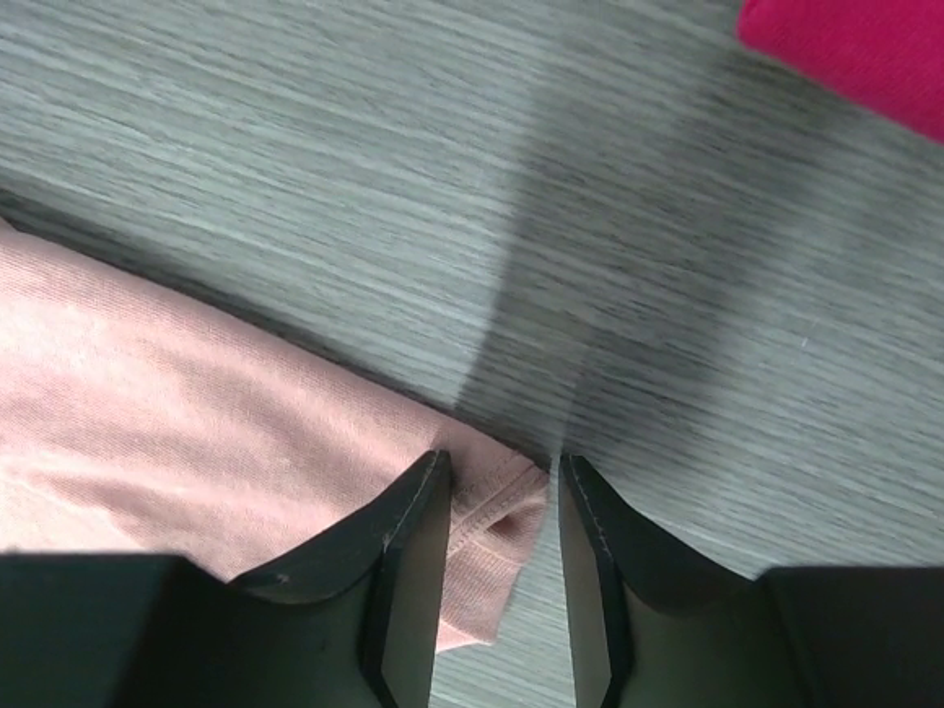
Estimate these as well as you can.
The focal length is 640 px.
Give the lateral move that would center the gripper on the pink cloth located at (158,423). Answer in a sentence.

The TCP must translate sideways to align with the pink cloth located at (158,423), by 8.6cm left.

